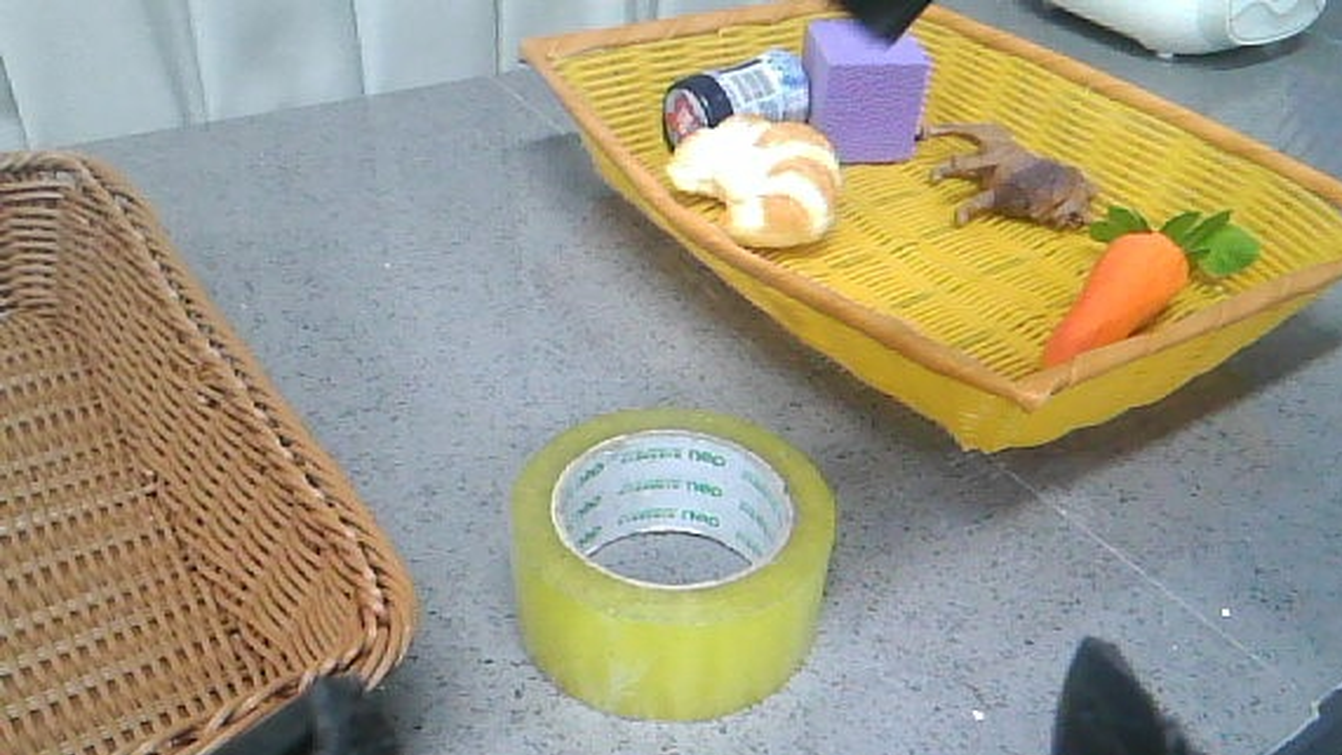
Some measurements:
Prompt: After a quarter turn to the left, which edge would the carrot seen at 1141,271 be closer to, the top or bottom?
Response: top

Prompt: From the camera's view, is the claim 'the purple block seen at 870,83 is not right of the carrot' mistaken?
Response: no

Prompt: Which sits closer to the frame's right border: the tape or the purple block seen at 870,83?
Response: the purple block

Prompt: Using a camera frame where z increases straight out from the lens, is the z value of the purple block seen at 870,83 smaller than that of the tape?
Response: no

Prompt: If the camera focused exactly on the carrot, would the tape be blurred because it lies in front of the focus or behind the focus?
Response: in front of the focus

